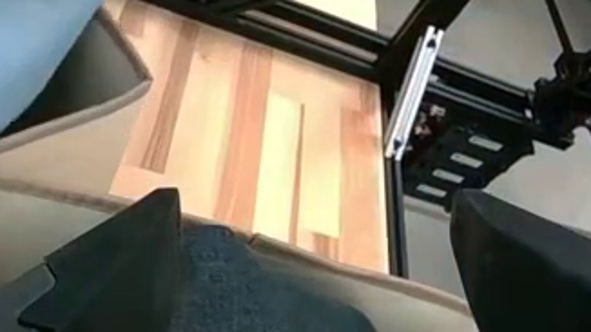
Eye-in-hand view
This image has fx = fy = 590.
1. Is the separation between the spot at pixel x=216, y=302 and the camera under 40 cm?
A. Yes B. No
A
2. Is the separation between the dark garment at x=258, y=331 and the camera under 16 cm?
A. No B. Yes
A
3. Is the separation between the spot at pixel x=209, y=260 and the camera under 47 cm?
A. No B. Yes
B
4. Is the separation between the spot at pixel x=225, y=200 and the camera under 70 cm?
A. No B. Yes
B
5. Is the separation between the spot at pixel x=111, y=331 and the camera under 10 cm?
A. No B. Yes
B
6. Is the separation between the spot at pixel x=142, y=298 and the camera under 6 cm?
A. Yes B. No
B
